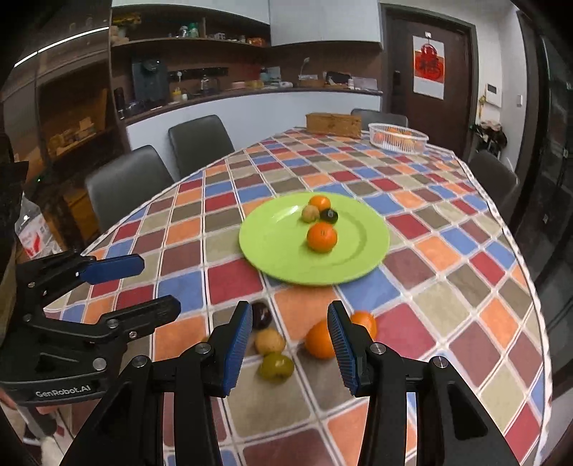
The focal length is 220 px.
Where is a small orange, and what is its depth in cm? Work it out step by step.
Pixel: (321, 237)
Edge pixels: (306, 237), (337, 237)
Span in pixels = 337 - 306 = 31 px
Physical span ~ 4.0 cm
Distance from the camera = focal length * physical span / span in pixels = 220 * 4.0 / 31 = 28.4 cm
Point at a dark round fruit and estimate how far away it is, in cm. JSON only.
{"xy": [261, 313], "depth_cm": 21.2}
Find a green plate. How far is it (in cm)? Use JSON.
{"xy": [273, 232], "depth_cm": 33.6}
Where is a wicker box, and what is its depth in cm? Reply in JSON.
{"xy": [319, 123], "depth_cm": 88.3}
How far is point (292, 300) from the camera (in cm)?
24.5
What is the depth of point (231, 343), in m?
0.08
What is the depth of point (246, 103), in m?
1.33
